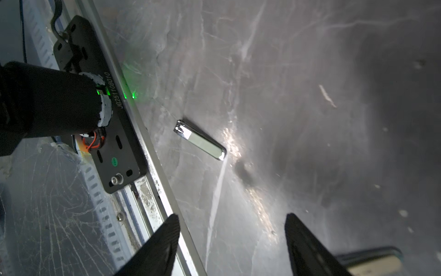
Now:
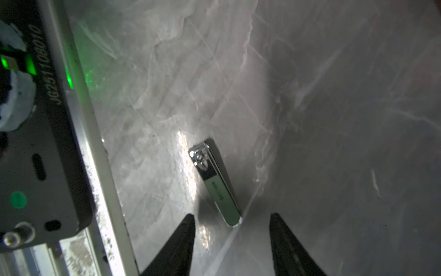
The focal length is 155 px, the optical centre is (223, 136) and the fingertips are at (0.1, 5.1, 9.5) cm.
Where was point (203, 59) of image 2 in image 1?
[181, 53]
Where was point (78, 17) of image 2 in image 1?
[122, 60]
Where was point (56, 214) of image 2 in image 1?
[129, 166]
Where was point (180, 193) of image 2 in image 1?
[186, 143]
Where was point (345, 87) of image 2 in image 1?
[276, 28]
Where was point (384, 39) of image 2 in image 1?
out of view
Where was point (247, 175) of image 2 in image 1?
[223, 119]
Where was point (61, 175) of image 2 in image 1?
[127, 144]
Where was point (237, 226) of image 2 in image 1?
[225, 158]
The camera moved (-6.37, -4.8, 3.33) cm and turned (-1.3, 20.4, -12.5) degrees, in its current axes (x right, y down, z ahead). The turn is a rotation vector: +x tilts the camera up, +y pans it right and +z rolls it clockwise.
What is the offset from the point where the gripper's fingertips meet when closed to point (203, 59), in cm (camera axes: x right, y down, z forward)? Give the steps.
Same point in image 1: (181, 53)
Lens distortion: small
Corrected for the turn = (181, 53) rotated by (1.3, -20.4, 12.5) degrees = (136, 20)
Parallax in x = 136 - 203 = -67 px
Pixels from centre = 136 - 223 = -87 px
Depth = (focal length * move right - pixels from centre * move ahead) / parallax = (155 * (-6.37) - (-87) * 3.33) / (-67) = (-987.35 - (-289.71)) / (-67) = -697.64 / (-67) = 10.4 cm
Right of the camera ~ -1.3 cm
Down from the camera ~ -4.8 cm
Offset = (right, down, depth) - fingertips = (-1.3, -4.8, 10.4) - (0.1, 5.1, 9.5) = (-1.4, -9.9, 0.9) cm
Between the fingers? no
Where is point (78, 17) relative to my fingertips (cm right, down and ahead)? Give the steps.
Same point in image 1: (122, 60)
Lens distortion: small, but non-square pixels can throw off triangulation
Estimated depth ~ 10.0 cm
Right of the camera ~ -9.4 cm
Down from the camera ~ -7.1 cm
Offset = (right, down, depth) - fingertips = (-9.4, -7.1, 10.0) - (0.1, 5.1, 9.5) = (-9.5, -12.2, 0.5) cm
Between the fingers? no
